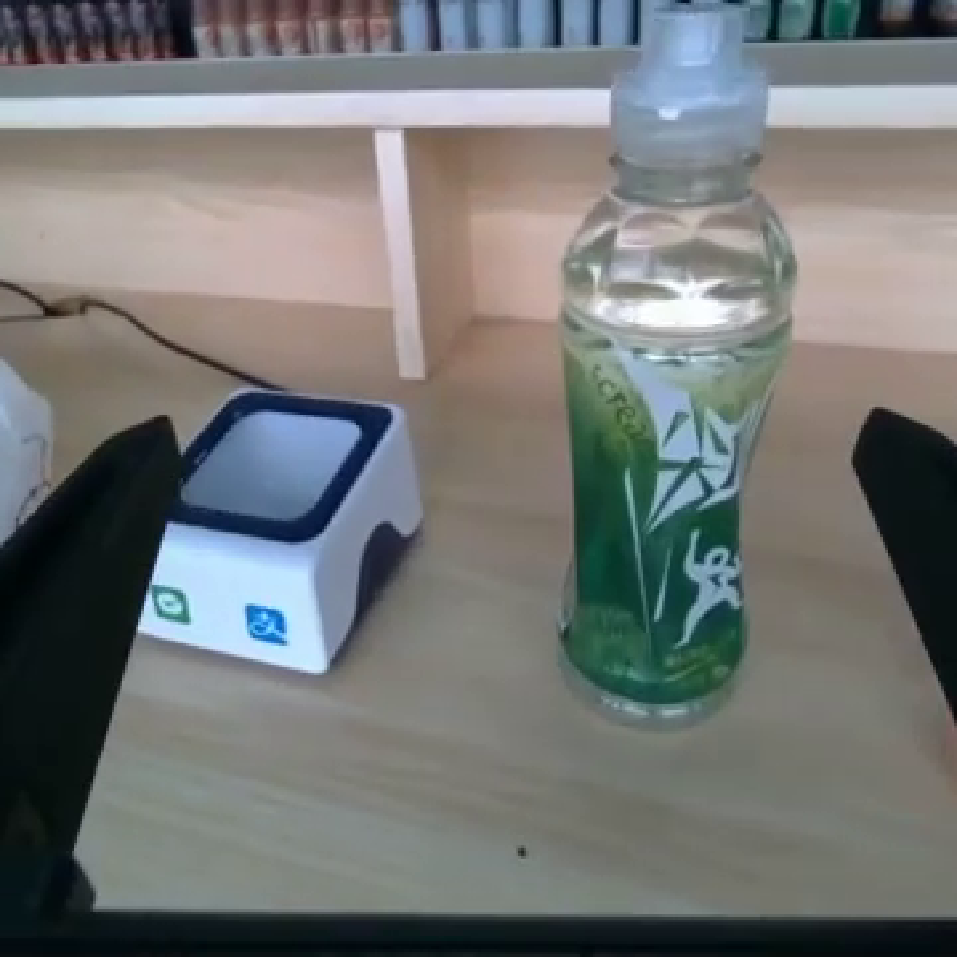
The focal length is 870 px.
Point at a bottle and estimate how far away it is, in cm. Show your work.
Position in the image: (679, 256)
Opposite edges: (564, 363), (779, 364)
Apparent size = √((779 − 564)² + (364 − 363)²) = 215 px
Physical size ≈ 5.8 cm
Depth = focal length × physical size / apparent size = 870 × 5.8 / 215 = 23.5 cm
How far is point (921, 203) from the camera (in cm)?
46.2
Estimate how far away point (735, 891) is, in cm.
25.4
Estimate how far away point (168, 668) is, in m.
0.346
